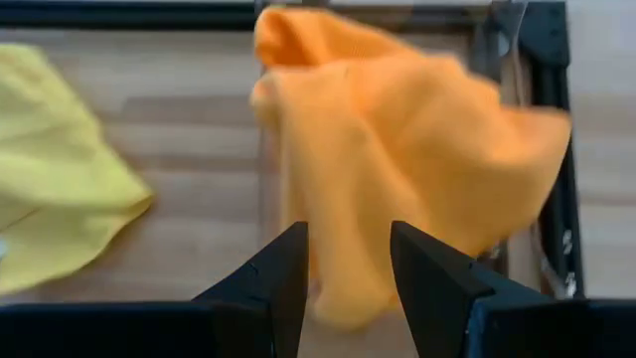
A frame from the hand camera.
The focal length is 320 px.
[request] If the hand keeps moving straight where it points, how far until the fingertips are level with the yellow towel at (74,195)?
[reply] Roughly 0.153 m.
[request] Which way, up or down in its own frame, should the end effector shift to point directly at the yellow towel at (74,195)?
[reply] The gripper should go down.
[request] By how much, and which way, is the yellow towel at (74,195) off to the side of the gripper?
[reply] 0.223 m left or so.
